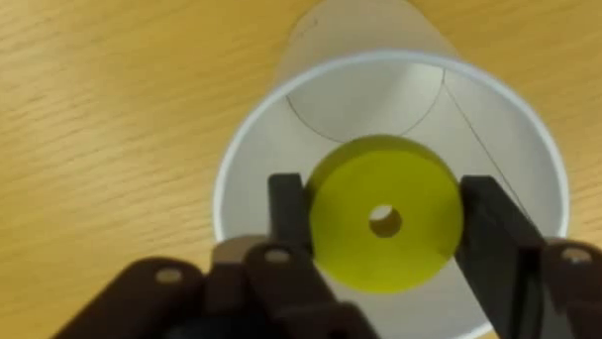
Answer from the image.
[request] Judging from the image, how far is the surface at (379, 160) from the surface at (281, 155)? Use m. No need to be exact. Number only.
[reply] 0.08
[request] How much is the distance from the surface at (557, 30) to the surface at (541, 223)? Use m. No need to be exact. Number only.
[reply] 0.11
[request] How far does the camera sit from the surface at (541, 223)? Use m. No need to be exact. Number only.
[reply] 0.19
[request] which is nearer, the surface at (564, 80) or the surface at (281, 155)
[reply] surface at (281, 155)
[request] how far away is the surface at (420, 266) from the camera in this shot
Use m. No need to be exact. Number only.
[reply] 0.17
